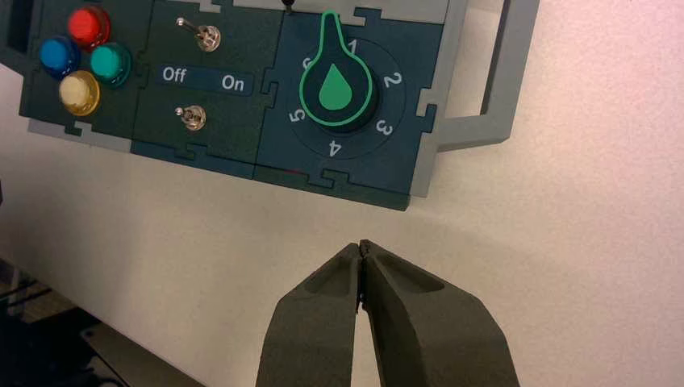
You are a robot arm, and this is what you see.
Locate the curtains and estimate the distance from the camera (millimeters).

I can't tell, because I don't see any curtains.

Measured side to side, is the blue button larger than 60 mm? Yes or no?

no

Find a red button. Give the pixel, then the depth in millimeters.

(x=89, y=26), 237 mm

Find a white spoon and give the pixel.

I don't see a white spoon.

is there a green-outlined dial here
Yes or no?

yes

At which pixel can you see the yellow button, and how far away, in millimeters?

(x=78, y=92), 242 mm

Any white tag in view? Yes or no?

no

